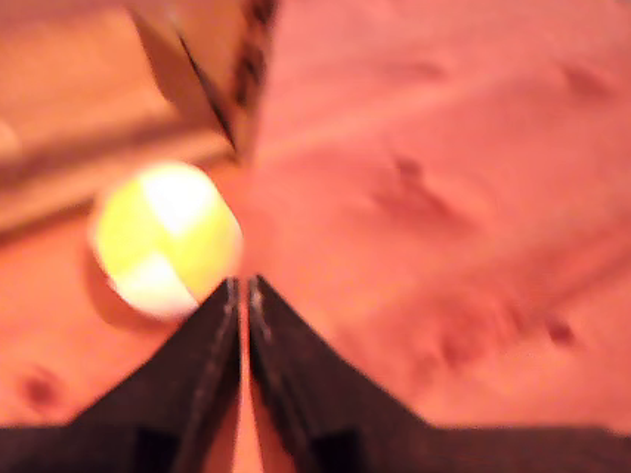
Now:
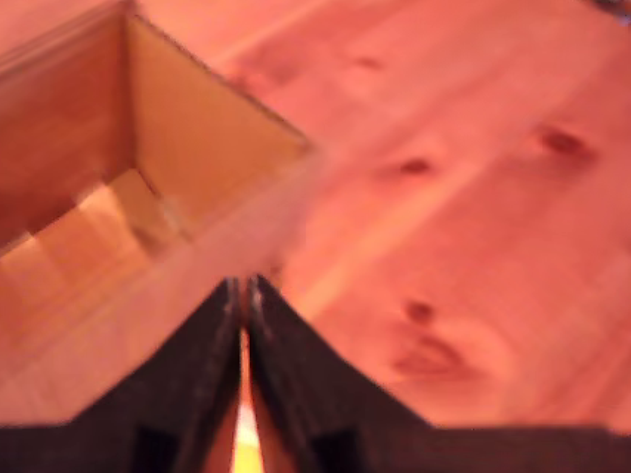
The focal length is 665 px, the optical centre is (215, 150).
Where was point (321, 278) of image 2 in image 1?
[310, 126]
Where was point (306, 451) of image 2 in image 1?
on the gripper
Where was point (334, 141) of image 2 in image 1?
[346, 37]
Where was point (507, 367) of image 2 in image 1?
[498, 224]
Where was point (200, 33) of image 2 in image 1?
out of view
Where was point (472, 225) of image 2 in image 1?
[477, 117]
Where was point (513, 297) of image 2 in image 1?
[513, 175]
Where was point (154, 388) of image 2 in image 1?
on the gripper
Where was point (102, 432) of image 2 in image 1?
on the gripper
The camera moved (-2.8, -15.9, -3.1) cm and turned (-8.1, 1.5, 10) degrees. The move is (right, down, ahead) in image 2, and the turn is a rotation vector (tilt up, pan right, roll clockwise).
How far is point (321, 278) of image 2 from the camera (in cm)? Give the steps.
In image 1: (310, 126)
Lens distortion: small
Corrected for the turn = (310, 126) rotated by (8.1, -1.5, -10) degrees = (280, 16)
Shift in y = 16 - 278 = -262 px
Pixels from centre = 16 - 150 = -134 px
Depth = (focal length * move down - pixels from centre * move ahead) / shift = (665 * (-15.9) - (-134) * (-3.1)) / (-262) = (-10573.5 - 415.4) / (-262) = -10988.9 / (-262) = 41.9 cm
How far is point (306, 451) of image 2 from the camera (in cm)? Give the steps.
In image 1: it moves with the camera, so can't triangulate
Depth: about 7.3 cm
